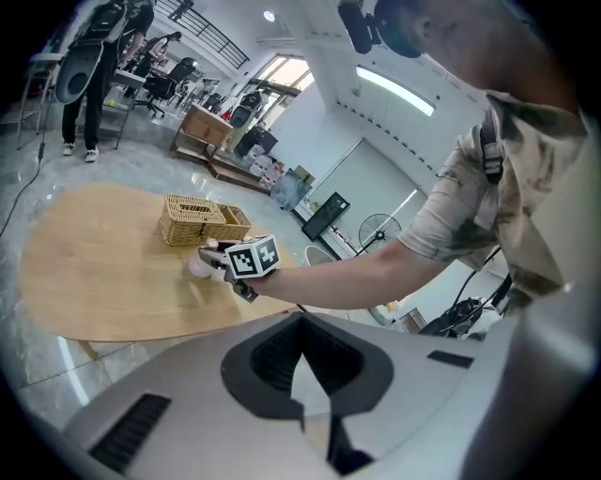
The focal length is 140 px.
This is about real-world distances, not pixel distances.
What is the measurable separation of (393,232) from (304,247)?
5.717ft

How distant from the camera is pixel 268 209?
2622mm

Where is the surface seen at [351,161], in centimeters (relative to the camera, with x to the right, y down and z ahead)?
(125.6, -196.8, 313.2)

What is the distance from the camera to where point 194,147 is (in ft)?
6.016

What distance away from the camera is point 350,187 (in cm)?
322.7

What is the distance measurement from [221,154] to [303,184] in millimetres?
1846

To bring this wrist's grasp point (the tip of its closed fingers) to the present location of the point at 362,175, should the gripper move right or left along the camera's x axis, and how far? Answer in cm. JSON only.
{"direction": "right", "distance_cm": 148.8}

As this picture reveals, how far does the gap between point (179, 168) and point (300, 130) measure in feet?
10.846

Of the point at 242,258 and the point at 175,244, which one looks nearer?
the point at 242,258

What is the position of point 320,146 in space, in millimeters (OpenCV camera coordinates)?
(519, -2479, 3298)

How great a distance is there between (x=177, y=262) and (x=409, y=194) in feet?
12.909

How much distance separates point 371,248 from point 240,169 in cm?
306.1

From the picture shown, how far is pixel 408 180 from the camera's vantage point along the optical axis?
2712mm

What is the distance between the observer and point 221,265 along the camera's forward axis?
296 millimetres

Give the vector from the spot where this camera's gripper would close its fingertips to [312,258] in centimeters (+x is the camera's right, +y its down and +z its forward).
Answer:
(9.5, 10.5, 116.2)

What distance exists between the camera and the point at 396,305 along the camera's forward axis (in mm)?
2812

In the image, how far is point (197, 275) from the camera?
34.2cm

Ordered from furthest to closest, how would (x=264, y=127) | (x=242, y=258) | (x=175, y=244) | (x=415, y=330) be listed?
(x=264, y=127) > (x=415, y=330) > (x=175, y=244) > (x=242, y=258)

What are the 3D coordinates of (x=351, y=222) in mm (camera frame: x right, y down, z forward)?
(1231, -445, 3311)

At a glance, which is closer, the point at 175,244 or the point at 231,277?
the point at 231,277

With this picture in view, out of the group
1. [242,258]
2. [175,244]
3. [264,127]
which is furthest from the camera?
[264,127]

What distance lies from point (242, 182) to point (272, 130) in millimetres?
2556

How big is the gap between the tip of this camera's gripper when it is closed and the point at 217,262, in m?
0.268

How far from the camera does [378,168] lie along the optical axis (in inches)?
115.06

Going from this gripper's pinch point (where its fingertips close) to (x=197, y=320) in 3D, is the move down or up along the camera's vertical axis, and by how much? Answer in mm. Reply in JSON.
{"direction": "down", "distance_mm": 137}

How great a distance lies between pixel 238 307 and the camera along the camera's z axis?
0.378 meters
